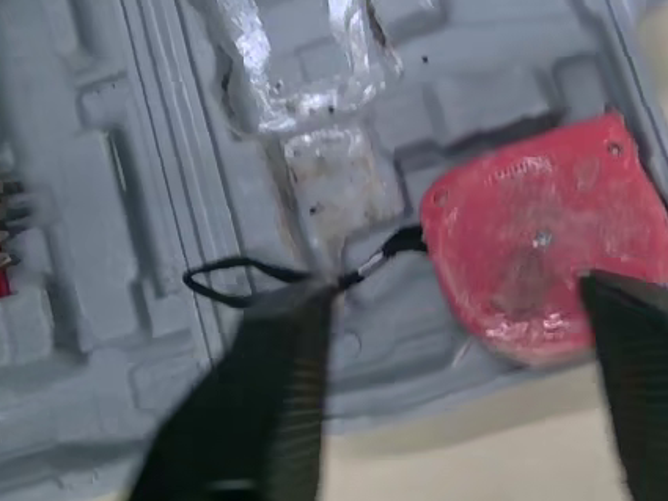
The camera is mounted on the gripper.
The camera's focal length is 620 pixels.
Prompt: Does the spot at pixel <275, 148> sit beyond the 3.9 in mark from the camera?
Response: yes

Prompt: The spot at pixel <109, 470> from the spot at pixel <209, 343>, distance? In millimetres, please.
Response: 46 mm

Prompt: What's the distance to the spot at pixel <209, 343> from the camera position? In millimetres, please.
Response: 176 mm

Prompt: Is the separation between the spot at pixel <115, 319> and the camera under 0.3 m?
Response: yes

